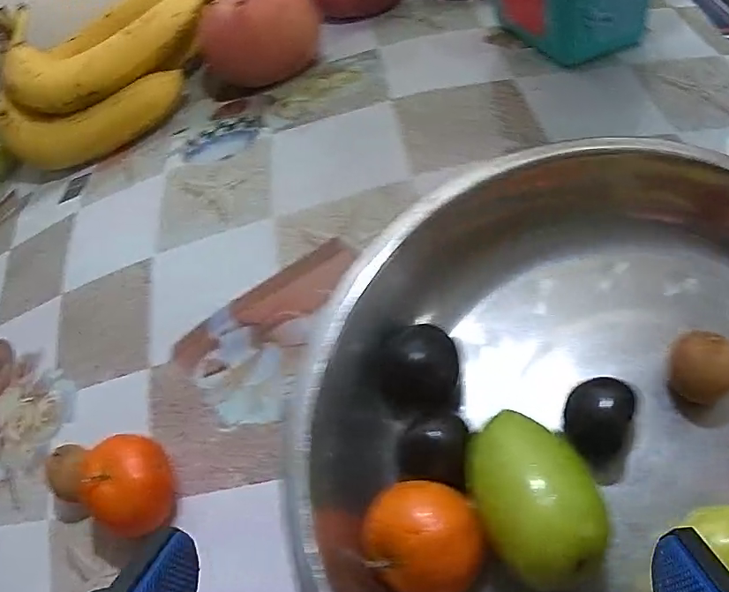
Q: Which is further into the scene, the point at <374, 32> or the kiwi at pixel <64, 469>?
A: the point at <374, 32>
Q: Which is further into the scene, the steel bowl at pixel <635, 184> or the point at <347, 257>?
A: the point at <347, 257>
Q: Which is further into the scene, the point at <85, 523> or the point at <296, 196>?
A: the point at <296, 196>
